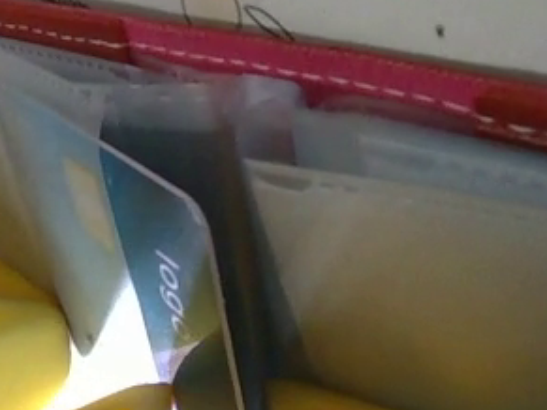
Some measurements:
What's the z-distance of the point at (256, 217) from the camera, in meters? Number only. 0.081
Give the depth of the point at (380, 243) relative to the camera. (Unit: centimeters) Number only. 7.2
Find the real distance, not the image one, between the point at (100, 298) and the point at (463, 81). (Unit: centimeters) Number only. 6.9
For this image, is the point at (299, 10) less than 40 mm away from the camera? no
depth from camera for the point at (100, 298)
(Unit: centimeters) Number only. 11.1
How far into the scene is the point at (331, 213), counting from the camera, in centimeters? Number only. 7.4
